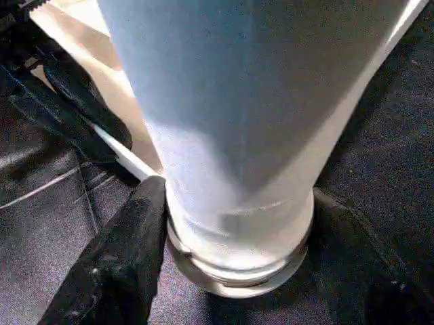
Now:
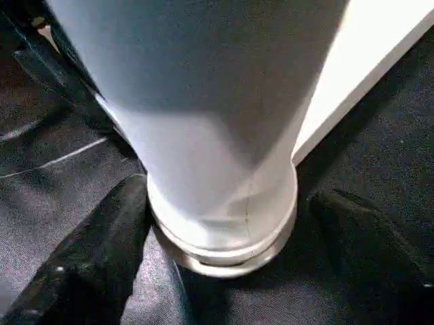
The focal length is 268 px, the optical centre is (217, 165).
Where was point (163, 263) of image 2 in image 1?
hidden
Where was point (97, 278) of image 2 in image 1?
on the gripper
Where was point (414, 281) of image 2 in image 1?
on the gripper
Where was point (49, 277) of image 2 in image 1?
on the gripper
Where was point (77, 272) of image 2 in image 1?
on the gripper
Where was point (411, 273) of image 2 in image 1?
on the gripper
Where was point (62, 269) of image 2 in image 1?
on the gripper
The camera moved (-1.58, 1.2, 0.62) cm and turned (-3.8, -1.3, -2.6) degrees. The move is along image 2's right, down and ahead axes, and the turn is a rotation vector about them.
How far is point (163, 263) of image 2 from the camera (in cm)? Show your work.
Same point in image 1: hidden, so can't triangulate
Depth ≈ 12.4 cm
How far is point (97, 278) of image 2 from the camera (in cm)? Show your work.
Same point in image 1: it moves with the camera, so can't triangulate
Depth ≈ 5.8 cm
